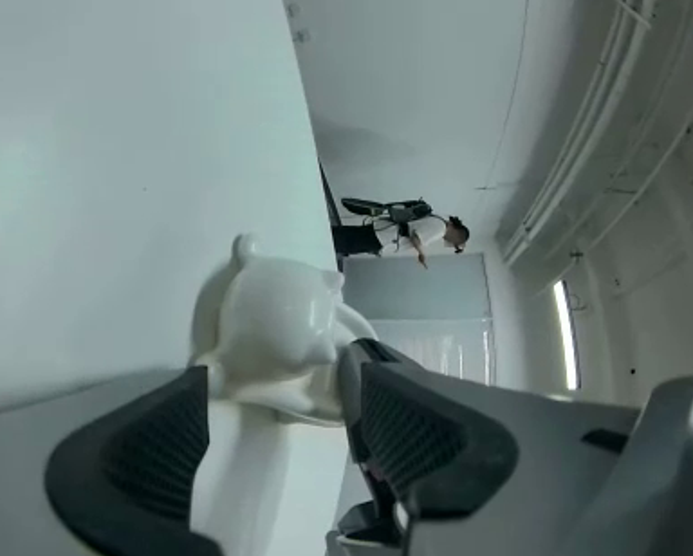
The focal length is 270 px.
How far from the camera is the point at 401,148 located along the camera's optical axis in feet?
9.238

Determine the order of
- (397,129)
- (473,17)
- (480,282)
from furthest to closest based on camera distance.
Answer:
(480,282) > (397,129) > (473,17)

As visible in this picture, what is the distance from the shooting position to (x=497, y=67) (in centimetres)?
188.0

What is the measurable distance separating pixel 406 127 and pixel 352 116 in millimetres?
572

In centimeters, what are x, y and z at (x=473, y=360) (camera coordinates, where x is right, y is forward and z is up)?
(192.5, 406.7, -124.5)

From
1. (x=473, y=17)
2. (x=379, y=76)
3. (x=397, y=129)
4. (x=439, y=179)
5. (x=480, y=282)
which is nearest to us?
(x=473, y=17)

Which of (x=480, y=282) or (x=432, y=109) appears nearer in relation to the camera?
(x=432, y=109)

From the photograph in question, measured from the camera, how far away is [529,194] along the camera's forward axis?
3549mm

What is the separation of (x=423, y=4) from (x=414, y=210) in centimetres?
171.4

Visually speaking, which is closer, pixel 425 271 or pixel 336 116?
pixel 336 116

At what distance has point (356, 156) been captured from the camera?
2.909 metres

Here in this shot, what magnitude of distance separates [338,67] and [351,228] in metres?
1.479

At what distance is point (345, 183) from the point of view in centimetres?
336.4

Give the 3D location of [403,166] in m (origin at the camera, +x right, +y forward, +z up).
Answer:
(0.709, 3.093, 1.291)

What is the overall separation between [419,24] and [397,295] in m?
3.701

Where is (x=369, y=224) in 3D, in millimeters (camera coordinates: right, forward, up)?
(224, 2605, 506)

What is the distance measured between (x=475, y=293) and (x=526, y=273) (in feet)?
3.063

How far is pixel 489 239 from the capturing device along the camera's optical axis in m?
4.591

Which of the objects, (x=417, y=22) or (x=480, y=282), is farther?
(x=480, y=282)

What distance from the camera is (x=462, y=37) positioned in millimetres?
1645

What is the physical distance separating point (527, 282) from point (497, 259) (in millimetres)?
622

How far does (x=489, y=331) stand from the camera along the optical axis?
415.0cm

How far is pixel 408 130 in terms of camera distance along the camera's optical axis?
257.6 cm
